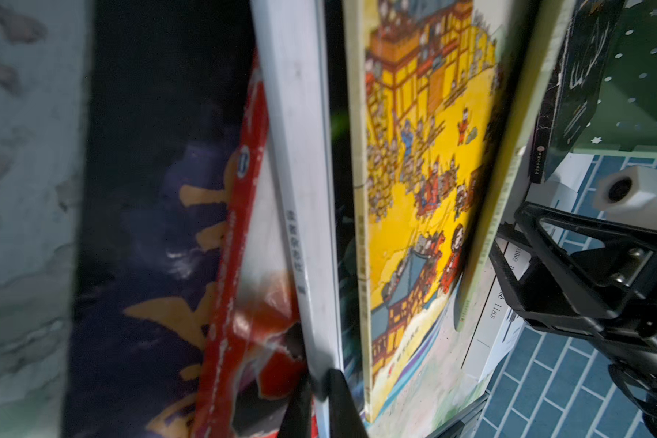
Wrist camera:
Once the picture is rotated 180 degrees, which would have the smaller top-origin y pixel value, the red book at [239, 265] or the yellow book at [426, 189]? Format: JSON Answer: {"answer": "the red book"}
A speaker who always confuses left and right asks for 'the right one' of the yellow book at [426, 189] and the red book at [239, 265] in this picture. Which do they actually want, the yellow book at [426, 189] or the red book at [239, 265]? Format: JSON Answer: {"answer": "the red book"}
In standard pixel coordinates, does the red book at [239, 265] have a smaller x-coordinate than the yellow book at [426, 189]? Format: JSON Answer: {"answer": "yes"}
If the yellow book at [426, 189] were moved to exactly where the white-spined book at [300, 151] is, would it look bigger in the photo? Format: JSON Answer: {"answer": "yes"}
